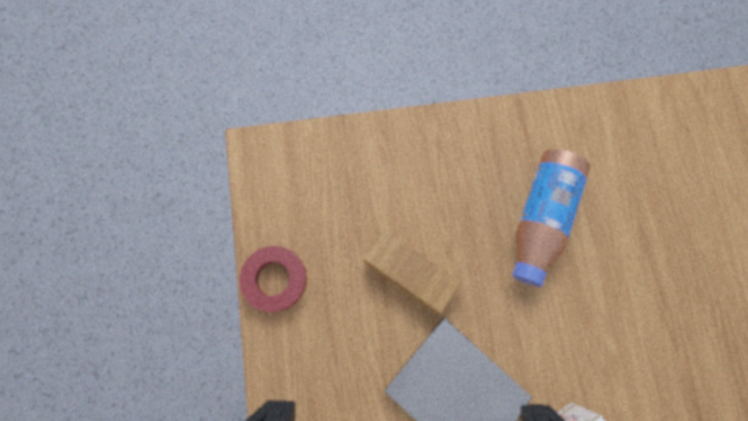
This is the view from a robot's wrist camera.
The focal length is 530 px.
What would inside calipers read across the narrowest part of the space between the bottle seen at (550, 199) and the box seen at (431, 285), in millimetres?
52 mm

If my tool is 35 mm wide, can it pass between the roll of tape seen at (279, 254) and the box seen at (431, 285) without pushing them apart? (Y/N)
Y

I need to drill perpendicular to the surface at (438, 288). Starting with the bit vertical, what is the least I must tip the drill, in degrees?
0 degrees

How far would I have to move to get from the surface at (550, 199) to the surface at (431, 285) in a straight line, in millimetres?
140 mm

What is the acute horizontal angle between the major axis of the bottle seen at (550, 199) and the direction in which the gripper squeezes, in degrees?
69 degrees

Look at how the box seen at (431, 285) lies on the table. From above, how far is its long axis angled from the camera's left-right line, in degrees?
35 degrees

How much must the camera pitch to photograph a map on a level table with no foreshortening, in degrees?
11 degrees

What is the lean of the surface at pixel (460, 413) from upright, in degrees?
90 degrees

